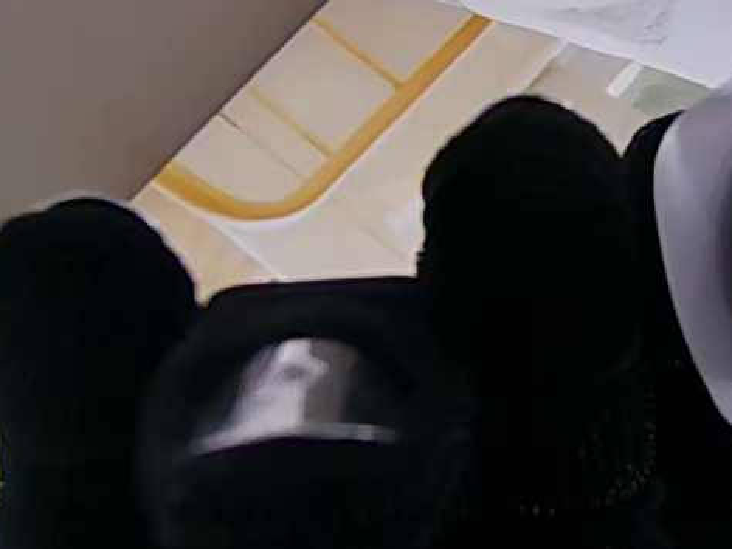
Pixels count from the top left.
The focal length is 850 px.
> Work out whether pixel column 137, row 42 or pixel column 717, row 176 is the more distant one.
Pixel column 137, row 42
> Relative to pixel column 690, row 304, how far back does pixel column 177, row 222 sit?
355 mm
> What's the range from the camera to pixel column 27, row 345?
87 mm
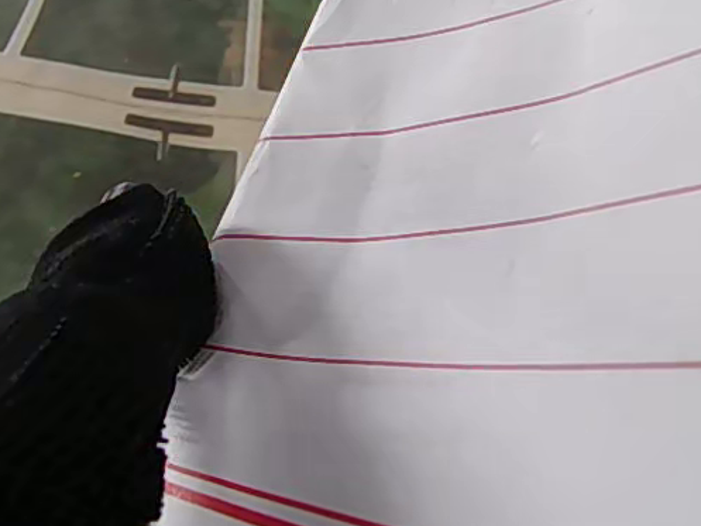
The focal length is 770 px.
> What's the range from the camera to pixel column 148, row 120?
594 mm
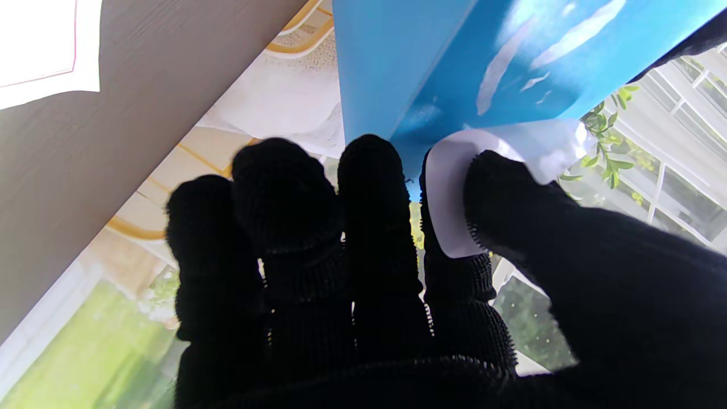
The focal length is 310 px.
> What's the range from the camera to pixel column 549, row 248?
60 mm
